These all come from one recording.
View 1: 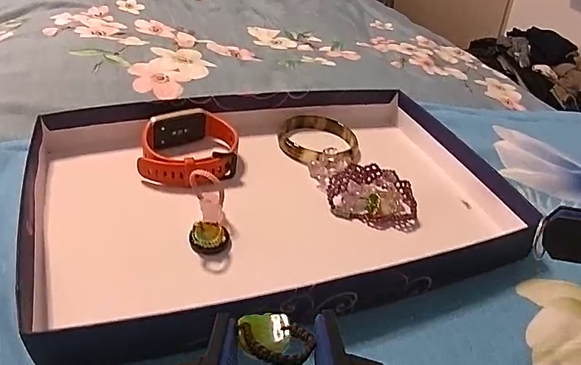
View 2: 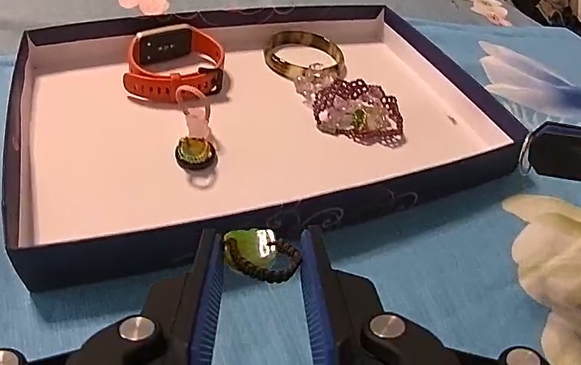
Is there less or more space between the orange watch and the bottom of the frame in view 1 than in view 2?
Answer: Less.
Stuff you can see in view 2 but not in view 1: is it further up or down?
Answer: Down.
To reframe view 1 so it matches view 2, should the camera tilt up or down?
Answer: Down.
